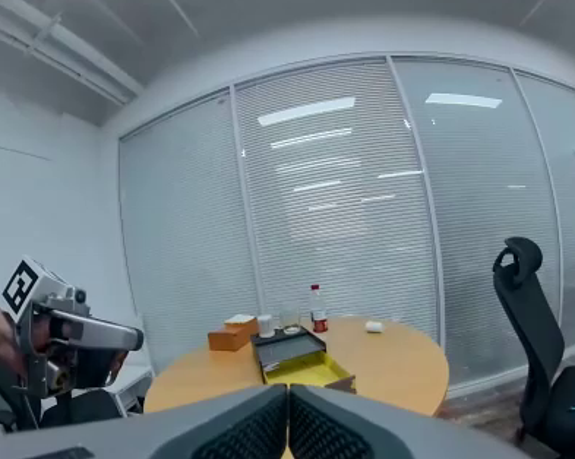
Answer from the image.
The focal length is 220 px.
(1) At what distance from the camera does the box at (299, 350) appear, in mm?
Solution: 596
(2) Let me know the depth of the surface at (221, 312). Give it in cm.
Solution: 135.5
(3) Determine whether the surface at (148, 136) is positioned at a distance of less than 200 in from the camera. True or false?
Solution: true
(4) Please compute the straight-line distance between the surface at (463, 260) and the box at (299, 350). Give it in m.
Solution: 1.184
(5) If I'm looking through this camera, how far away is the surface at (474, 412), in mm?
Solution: 826
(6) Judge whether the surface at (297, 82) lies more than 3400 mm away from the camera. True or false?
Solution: false
